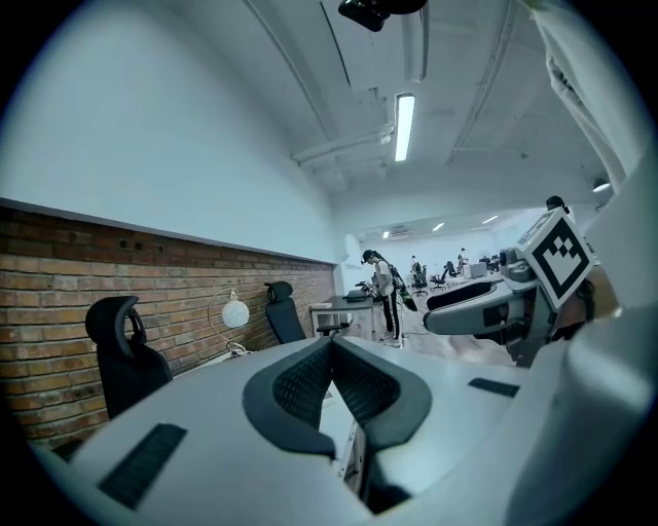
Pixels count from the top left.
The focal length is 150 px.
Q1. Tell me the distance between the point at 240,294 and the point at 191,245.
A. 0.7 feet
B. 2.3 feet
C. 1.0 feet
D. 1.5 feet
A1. D.

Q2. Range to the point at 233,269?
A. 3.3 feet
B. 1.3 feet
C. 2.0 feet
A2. A.

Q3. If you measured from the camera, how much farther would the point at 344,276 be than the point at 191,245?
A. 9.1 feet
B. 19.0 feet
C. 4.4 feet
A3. A.

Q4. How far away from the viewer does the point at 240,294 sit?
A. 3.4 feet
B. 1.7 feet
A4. A.

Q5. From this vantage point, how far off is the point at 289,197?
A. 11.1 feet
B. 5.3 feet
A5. B.

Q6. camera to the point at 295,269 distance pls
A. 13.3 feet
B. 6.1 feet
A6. B.

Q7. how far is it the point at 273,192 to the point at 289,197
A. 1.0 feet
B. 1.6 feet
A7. A.

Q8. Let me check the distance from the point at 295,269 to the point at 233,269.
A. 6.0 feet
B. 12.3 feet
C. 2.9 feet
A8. C.

